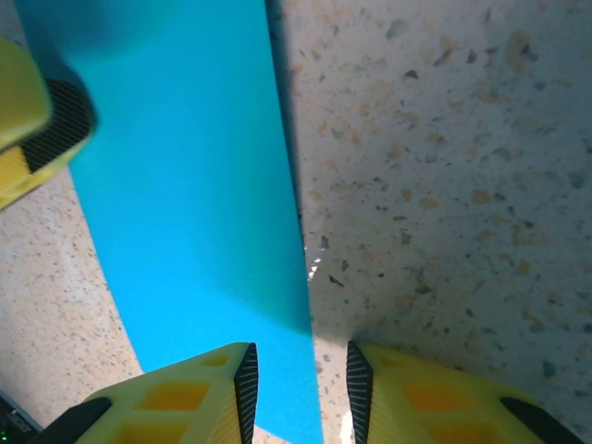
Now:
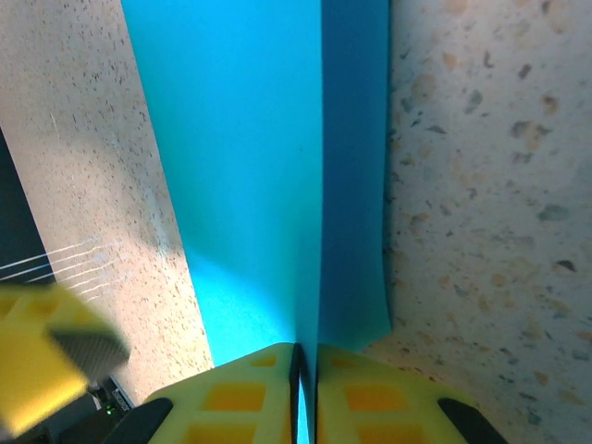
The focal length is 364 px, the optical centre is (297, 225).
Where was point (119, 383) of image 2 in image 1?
[18, 404]
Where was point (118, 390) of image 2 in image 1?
[16, 412]
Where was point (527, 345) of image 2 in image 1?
[393, 166]
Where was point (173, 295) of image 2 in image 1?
[71, 256]
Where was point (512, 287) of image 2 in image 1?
[376, 112]
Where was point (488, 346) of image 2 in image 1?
[364, 180]
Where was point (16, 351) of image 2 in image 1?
out of view
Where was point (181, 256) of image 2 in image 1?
[76, 204]
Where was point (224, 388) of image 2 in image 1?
on the gripper
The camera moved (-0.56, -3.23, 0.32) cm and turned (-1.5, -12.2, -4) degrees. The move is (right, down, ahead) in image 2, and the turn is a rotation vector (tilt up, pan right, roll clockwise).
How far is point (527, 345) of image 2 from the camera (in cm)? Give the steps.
Same point in image 1: (393, 166)
Lens distortion: small
With the camera's turn undone = (393, 166) rotated by (1.5, 12.2, 4) degrees = (488, 161)
Disparity in y = 161 - 345 = -184 px
Pixels from centre = 161 - 225 = -64 px
Depth = (focal length * move down - pixels from centre * move ahead) / disparity = (364 * (-3.23) - (-64) * 0.32) / (-184) = (-1175.72 - (-20.48)) / (-184) = -1155.24 / (-184) = 6.3 cm
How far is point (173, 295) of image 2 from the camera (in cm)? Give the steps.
Same point in image 1: (71, 256)
Lens distortion: small
With the camera's turn undone = (71, 256) rotated by (1.5, 12.2, 4) degrees = (166, 232)
Disparity in y = 232 - 295 = -63 px
Pixels from centre = 232 - 225 = 7 px
Depth = (focal length * move down - pixels from centre * move ahead) / disparity = (364 * (-3.23) - 7 * 0.32) / (-63) = (-1175.72 - 2.24) / (-63) = -1177.96 / (-63) = 18.7 cm
